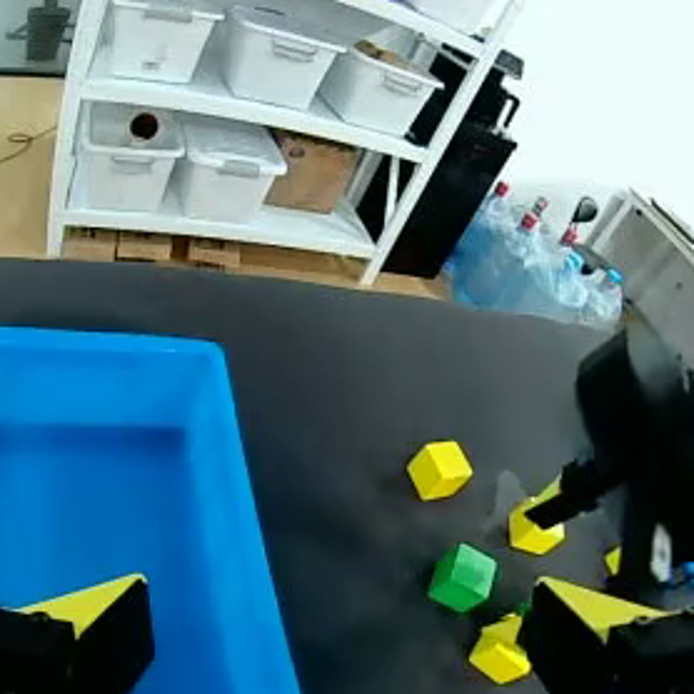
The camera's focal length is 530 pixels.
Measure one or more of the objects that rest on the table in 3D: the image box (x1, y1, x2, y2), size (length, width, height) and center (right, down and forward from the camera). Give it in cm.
green cube: [427, 544, 497, 614]; [3.6, 3.3, 3.0]; [7.1, 14.8, 30.8] cm
yellow cube: [407, 442, 472, 502]; [3.4, 2.9, 2.8]; [6.5, 9.3, 36.8] cm

